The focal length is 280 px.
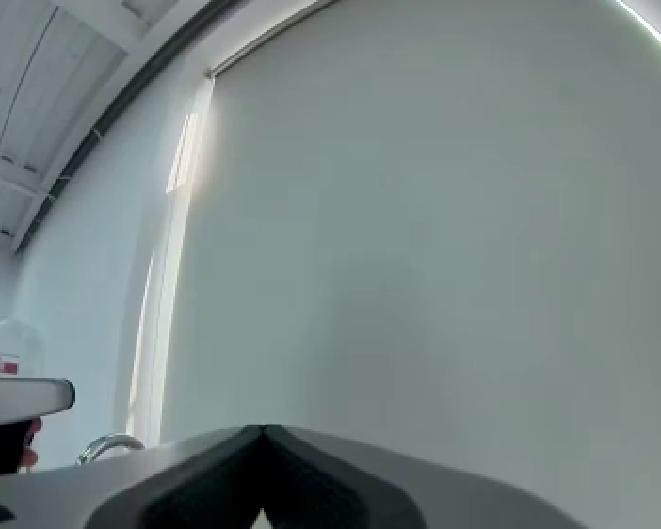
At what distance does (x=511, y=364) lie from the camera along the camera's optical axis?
430mm

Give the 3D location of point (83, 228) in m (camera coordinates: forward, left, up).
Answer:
(1.082, 1.205, 0.202)

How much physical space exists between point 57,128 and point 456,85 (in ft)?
8.558

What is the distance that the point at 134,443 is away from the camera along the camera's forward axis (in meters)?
0.347

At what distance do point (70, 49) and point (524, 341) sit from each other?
2.433 meters

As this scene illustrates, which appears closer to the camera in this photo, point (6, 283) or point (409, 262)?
point (409, 262)

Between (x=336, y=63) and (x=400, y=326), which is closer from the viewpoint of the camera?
(x=400, y=326)

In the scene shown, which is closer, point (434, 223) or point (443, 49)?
point (434, 223)

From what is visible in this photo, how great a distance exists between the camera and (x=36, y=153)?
1.586m

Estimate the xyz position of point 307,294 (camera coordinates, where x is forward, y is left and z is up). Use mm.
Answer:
(619, 48, -65)

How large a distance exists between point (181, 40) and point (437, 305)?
1.815 meters

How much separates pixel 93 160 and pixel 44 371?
138.8 cm

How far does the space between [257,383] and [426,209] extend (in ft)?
1.686

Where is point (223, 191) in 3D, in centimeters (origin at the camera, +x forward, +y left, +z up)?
(87.7, 34.4, 24.7)

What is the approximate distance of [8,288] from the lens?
7.272ft

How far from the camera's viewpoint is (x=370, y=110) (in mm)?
734

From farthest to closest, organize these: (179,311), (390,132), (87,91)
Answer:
(87,91) > (179,311) > (390,132)

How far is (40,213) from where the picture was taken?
2.045 m

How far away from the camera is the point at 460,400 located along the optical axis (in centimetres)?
44.0

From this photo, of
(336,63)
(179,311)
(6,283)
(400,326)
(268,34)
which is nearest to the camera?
(400,326)

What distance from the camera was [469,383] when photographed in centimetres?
44.4

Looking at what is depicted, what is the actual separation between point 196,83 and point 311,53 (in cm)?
60.6

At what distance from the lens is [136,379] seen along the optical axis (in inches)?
23.99
